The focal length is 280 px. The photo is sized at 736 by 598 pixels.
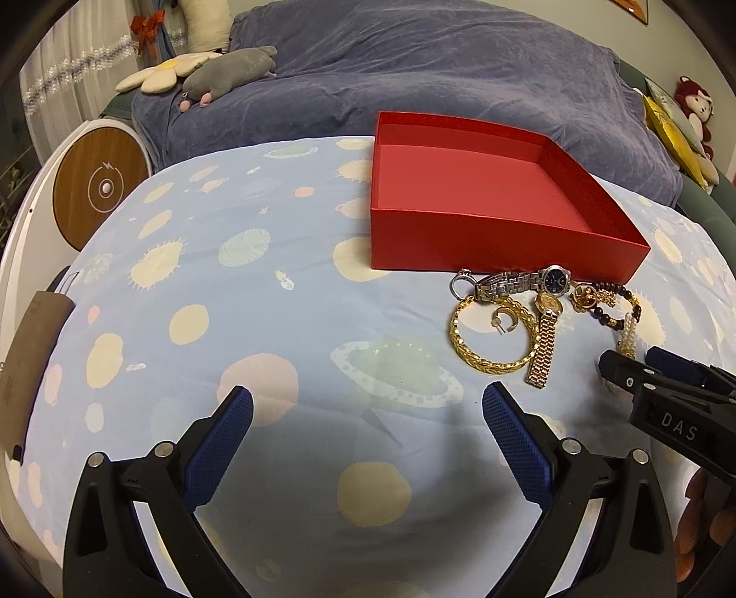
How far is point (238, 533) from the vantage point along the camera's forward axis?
9.6 cm

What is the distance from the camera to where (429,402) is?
0.14 meters

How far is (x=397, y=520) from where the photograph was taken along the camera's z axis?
10.4cm

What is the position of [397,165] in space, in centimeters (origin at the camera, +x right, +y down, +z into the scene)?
(3.1, -16.3, 29.4)

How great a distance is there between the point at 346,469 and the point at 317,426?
1.05 inches

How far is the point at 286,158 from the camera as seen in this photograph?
1.050 ft

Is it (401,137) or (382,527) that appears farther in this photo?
(401,137)

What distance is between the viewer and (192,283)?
195mm

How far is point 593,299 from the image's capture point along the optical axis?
0.563ft

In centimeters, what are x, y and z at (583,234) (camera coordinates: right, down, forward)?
(15.5, -5.4, 15.8)

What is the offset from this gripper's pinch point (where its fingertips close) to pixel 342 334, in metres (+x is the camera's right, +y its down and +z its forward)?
(-0.016, -0.020, 0.036)

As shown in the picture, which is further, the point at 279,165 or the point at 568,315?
the point at 279,165

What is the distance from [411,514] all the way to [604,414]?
0.436 ft

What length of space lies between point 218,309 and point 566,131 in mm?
1011

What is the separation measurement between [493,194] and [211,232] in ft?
0.93

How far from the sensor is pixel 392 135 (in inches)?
12.74

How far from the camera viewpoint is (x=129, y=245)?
23.6 centimetres

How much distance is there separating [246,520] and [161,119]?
123.2 cm

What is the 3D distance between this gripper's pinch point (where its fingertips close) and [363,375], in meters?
0.02

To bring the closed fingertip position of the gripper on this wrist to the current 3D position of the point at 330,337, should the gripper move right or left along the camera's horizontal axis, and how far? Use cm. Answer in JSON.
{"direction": "left", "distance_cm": 2.2}

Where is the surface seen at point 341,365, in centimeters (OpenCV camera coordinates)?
(-1.5, 3.1, 15.4)

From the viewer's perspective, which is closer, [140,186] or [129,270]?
[129,270]

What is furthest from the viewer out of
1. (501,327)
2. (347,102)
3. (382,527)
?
(347,102)

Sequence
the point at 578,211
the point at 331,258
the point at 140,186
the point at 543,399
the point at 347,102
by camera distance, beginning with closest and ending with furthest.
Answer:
the point at 543,399
the point at 331,258
the point at 578,211
the point at 140,186
the point at 347,102

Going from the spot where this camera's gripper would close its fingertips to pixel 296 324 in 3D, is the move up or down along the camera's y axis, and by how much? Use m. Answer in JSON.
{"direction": "up", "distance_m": 0.026}

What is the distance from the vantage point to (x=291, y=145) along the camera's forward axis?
0.35 meters

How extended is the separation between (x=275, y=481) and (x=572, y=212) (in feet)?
1.19
